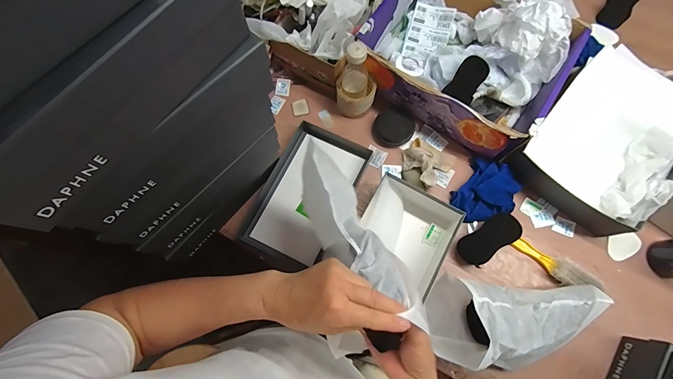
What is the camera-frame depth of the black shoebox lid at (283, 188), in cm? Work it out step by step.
Edge pixels: (336, 134), (268, 262)
Physical size across the view: about 32.1 cm
Size in pixels = sqrt((336 - 268)^2 + (262 - 134)^2) = 145 px
Focal length: about 310 px
Distance from the camera = focal length * physical size / size in pixels = 310 * 32.1 / 145 = 68.6 cm
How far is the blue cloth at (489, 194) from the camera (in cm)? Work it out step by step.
Edge pixels: (450, 192), (517, 192)
Physical size across the view: about 14.7 cm
Size in pixels = 517 - 450 = 67 px
Distance from the camera = focal length * physical size / size in pixels = 310 * 14.7 / 67 = 68.0 cm
